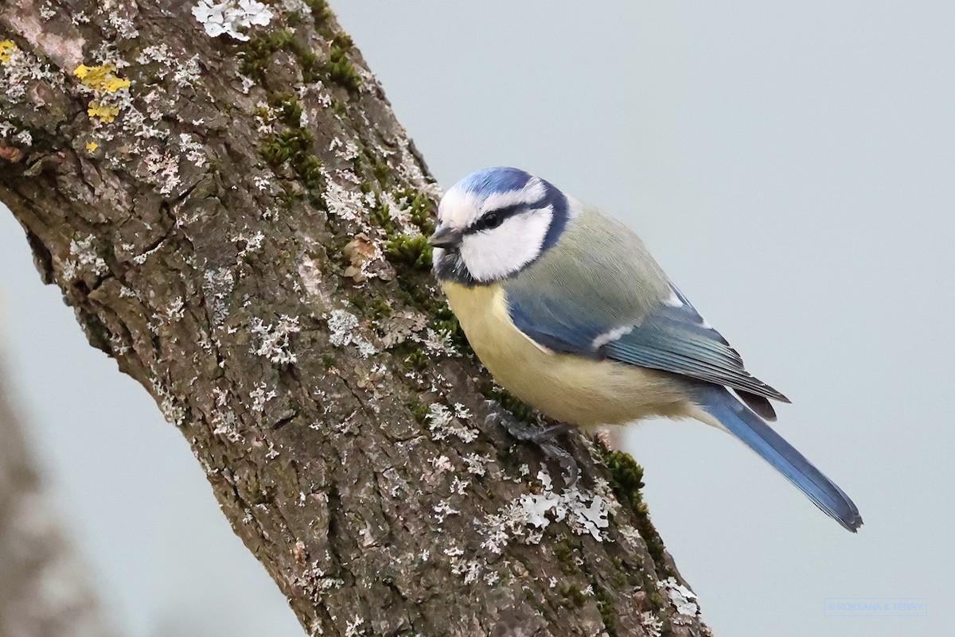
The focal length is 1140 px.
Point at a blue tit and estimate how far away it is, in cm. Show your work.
Location: (595, 320)
Opposite edges: (438, 210), (859, 515)
Span in the image = √((859 − 438)² + (515 − 210)²) = 520 px
True span ≈ 10.8 cm
Depth = focal length × true span / span in the image = 1140 × 10.8 / 520 = 23.7 cm
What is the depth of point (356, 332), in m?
0.211
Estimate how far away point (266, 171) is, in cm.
21.6
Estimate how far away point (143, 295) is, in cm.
20.9
